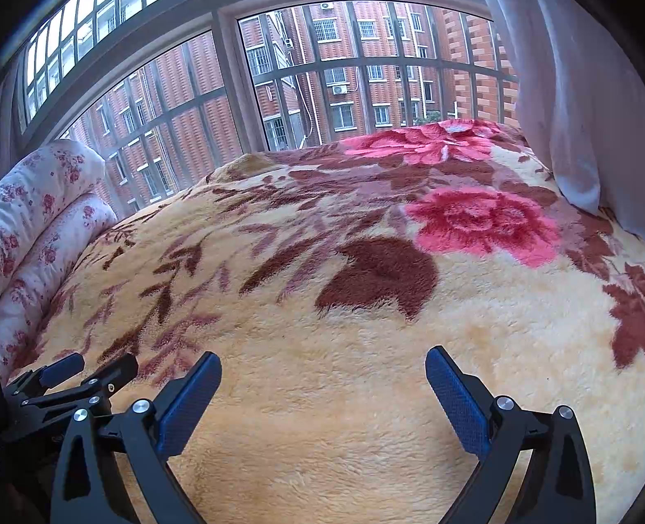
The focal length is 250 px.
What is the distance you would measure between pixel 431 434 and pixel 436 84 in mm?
769

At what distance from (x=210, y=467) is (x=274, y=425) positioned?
4.2cm

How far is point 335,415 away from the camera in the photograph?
11.3 cm

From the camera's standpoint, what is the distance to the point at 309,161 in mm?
483

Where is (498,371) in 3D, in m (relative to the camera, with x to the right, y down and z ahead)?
(0.102, 0.061, 0.109)

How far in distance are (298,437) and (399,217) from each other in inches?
8.85

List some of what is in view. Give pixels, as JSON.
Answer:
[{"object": "pale curtain", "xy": [575, 99]}]

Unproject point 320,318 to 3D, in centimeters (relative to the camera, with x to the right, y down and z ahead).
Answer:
(-0.1, 4.0, 17.9)

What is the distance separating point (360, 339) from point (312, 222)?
0.16 m

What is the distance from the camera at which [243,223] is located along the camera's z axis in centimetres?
30.7

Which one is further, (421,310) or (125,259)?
(125,259)

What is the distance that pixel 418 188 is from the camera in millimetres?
309

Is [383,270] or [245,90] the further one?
[245,90]

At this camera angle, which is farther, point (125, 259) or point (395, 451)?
point (125, 259)

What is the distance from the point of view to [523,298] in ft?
0.49

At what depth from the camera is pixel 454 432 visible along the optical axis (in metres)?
0.09

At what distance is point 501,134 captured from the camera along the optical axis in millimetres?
445

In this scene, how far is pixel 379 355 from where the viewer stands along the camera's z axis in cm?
14.6
